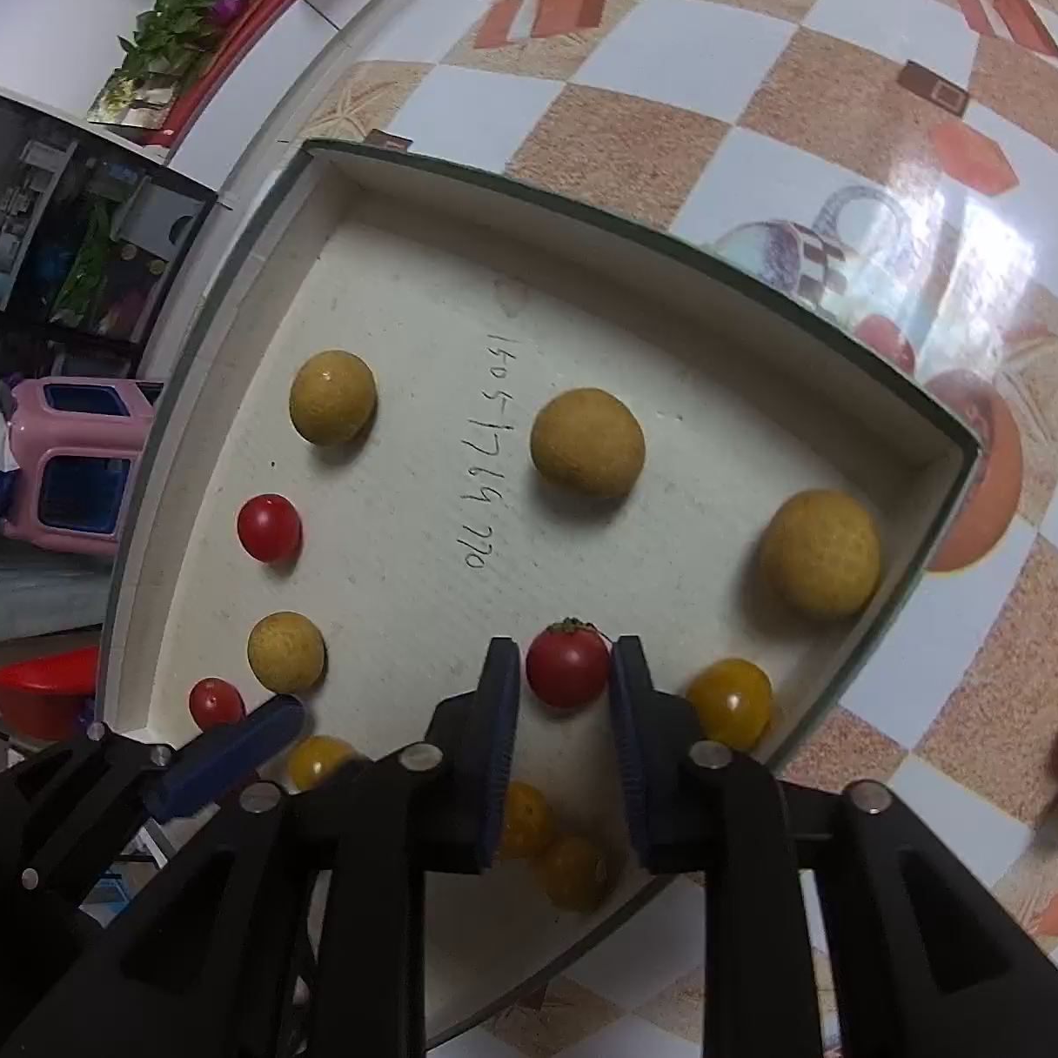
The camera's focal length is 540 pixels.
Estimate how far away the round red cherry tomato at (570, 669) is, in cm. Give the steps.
True size: about 2.0 cm
Edges: (549, 626), (587, 702)
Size in pixels = sqrt((587 - 549)^2 + (702 - 626)^2) = 85 px
Distance from the camera = focal length * true size / size in pixels = 540 * 2.0 / 85 = 12.7 cm
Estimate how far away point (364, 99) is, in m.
0.163
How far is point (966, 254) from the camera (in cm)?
10.2
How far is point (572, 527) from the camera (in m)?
0.133
